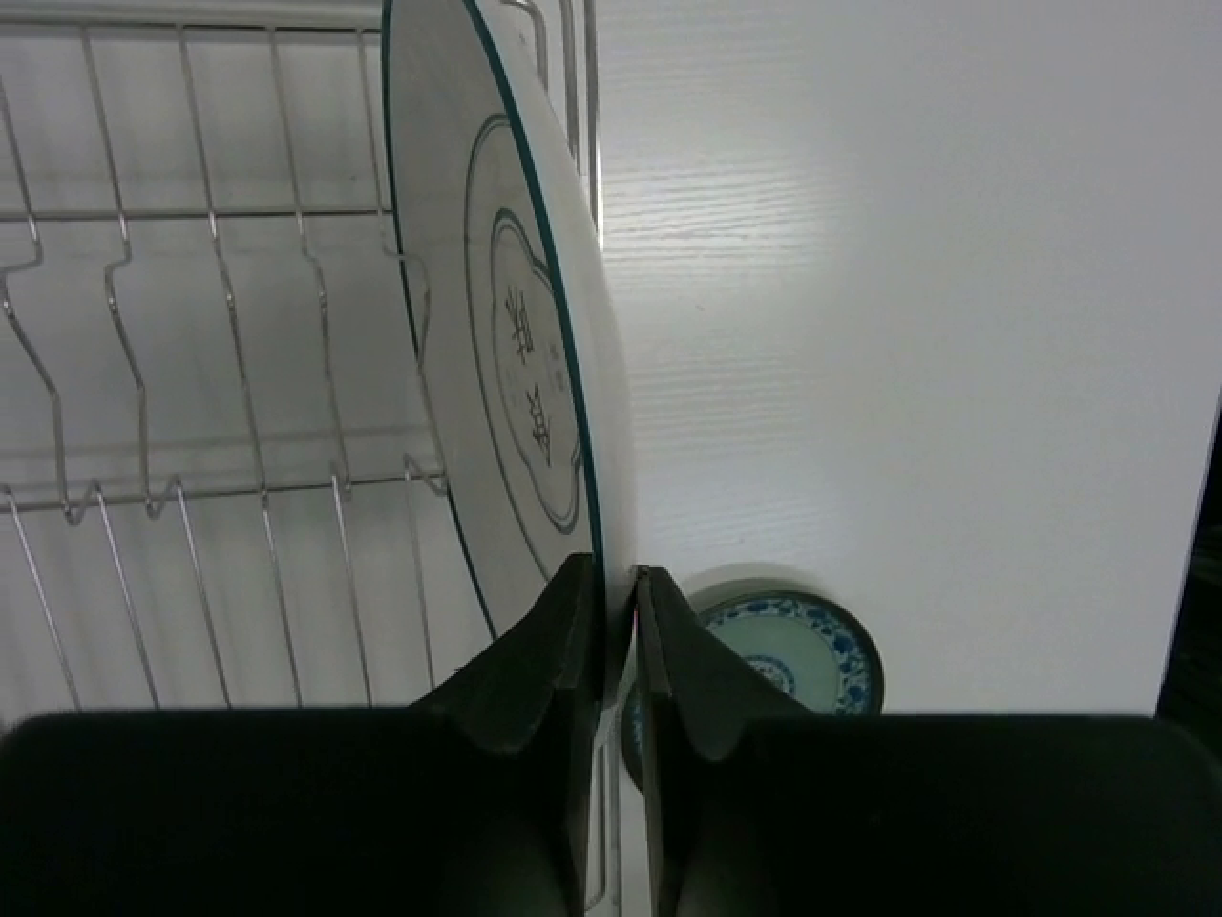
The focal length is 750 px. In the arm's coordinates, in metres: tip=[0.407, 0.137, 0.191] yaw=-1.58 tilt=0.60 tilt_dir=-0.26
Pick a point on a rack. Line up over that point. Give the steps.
Rack: pixel (205, 316)
Where the gripper would land: (610, 576)
Offset right in the image: about -0.136 m
Offset up in the image: about 0.037 m
Image right, in the arm's axes = (cos(yaw), sin(yaw)) = (cos(-1.58), sin(-1.58)) = (-0.009, -1.000)
Image up, in the arm's axes = (-sin(yaw), cos(yaw)) = (1.000, -0.009)
Move = offset right * image right + offset up * image up = -0.136 * (-0.009, -1.000) + 0.037 * (1.000, -0.009) = (0.038, 0.136) m
New position = tip + move = (0.407, 0.137) + (0.038, 0.136) = (0.445, 0.273) m
Distance to move = sqrt(0.038^2 + 0.136^2) = 0.141 m
Lined up to begin with (within 0.02 m)? 0.141 >= 0.02, so no
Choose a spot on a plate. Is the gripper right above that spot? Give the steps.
Plate: pixel (795, 639)
Where the gripper would land: (610, 576)
Offset right in the image: about 0.136 m
Offset up in the image: about -0.143 m
Image right, in the arm's axes = (cos(yaw), sin(yaw)) = (cos(-1.58), sin(-1.58)) = (-0.009, -1.000)
Image up, in the arm's axes = (-sin(yaw), cos(yaw)) = (1.000, -0.009)
Move = offset right * image right + offset up * image up = 0.136 * (-0.009, -1.000) + (-0.143) * (1.000, -0.009) = (-0.144, -0.135) m
New position = tip + move = (0.407, 0.137) + (-0.144, -0.135) = (0.263, 0.002) m
Distance to move = sqrt((-0.144)^2 + (-0.135)^2) = 0.197 m
Lined up (within 0.02 m)? 0.197 >= 0.02, so no
